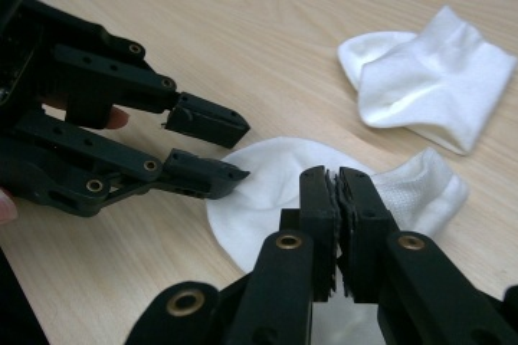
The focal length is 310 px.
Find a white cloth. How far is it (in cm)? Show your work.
Position in the image: (429, 78)
Endpoints: (354, 37), (493, 110)
Size in pixels = sqrt((493 - 354)^2 + (110 - 37)^2) = 157 px
Physical size ≈ 10.0 cm
Distance from the camera = focal length * physical size / size in pixels = 310 * 10.0 / 157 = 19.7 cm
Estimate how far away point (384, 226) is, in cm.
7.4
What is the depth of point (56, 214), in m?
0.178
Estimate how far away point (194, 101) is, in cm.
15.9
